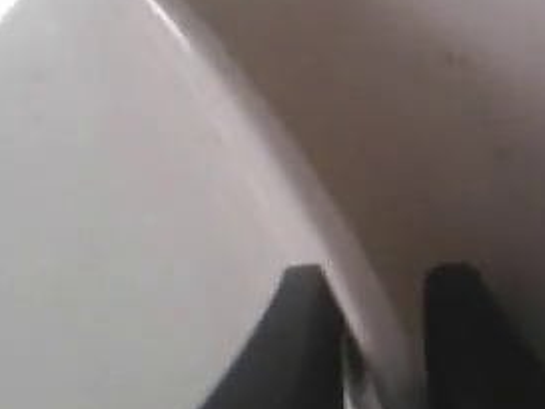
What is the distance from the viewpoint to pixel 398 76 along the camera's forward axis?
0.125m

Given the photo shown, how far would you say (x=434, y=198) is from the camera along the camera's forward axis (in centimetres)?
12.4

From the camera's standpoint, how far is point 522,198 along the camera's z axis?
11.5 cm

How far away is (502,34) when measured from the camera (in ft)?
0.371

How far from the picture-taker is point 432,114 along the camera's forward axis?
0.122m

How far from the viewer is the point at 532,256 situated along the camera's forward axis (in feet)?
0.377

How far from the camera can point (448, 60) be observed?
0.119m

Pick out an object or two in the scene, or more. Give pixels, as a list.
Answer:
- plate (28,280)

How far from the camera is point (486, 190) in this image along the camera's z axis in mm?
118
